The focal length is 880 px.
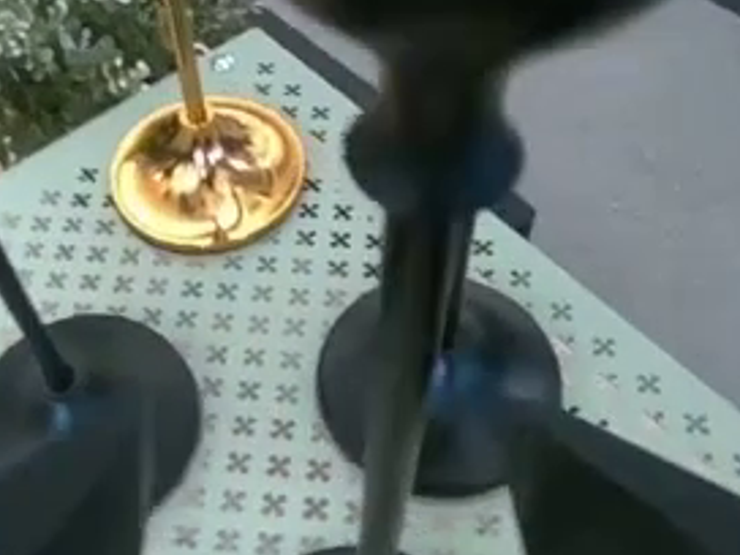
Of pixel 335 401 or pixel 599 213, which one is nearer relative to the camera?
pixel 335 401

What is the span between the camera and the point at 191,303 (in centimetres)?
27.2

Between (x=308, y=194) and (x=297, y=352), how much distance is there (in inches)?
2.38

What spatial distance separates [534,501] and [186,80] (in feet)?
0.65

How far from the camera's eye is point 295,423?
9.89 inches

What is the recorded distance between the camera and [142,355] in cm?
24.9

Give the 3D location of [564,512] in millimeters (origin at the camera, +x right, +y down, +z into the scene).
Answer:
(20, 24, 95)

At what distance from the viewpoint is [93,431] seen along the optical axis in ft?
0.30

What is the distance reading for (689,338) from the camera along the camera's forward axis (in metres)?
1.33

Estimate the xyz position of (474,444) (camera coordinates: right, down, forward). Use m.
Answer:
(0.026, 0.043, 0.236)

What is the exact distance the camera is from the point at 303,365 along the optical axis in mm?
262

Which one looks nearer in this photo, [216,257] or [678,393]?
[678,393]

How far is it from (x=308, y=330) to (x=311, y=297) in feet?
0.04

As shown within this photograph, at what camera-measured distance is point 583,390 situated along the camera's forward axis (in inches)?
10.22

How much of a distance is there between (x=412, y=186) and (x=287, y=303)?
0.654 feet

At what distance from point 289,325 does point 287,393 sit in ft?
0.08

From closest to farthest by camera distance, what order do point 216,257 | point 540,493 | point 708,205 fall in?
point 540,493 → point 216,257 → point 708,205

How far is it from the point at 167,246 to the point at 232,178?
31 millimetres

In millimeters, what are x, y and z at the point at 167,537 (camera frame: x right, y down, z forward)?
(-54, 69, 231)

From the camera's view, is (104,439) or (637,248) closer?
(104,439)

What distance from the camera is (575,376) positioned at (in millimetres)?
262

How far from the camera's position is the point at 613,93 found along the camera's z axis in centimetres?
162.2

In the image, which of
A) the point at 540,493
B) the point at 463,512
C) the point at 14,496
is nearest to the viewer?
the point at 14,496
